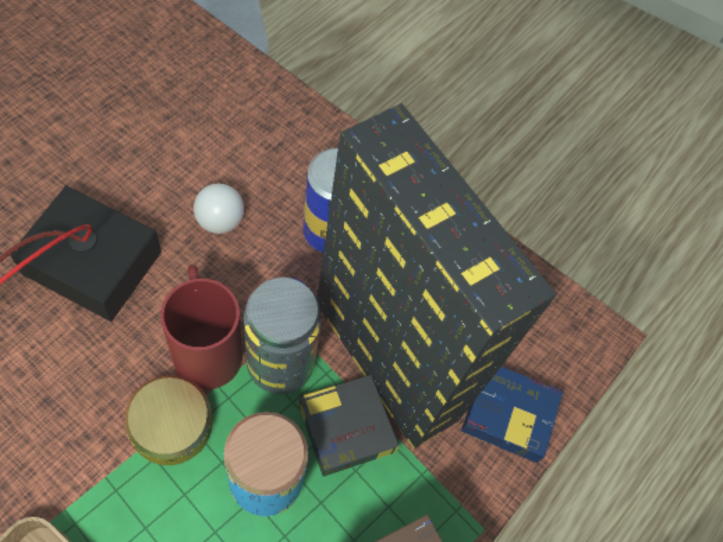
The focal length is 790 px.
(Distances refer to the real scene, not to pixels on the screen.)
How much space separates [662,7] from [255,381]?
2053 mm

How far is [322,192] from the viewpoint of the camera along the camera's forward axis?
79.8 cm

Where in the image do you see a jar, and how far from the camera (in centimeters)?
(282, 335), 69.8 centimeters

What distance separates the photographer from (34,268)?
2.635 feet

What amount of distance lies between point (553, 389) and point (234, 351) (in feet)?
1.089

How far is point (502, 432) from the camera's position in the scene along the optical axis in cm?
80.0

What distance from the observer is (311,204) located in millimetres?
828

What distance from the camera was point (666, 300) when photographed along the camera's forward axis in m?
1.976

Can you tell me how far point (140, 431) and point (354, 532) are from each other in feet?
0.759

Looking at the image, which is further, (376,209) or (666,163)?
(666,163)

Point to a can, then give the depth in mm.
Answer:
(169,420), 759 mm

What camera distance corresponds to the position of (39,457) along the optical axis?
762 mm

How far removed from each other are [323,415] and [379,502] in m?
0.101

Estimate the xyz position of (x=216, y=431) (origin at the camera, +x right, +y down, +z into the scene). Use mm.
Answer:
(-149, 164, 795)

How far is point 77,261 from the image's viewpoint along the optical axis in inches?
31.76

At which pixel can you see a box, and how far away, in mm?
[347, 425], 785 mm

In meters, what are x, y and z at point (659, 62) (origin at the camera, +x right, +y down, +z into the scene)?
(0.859, -0.604, 2.337)

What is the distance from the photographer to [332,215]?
69.6 centimetres
